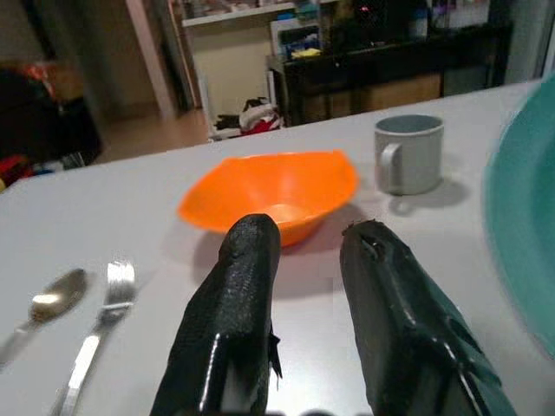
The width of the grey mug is 7.4 centimeters.
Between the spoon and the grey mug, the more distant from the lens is the grey mug.
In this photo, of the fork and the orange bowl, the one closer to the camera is the fork.
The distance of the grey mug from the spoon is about 38.3 centimeters.
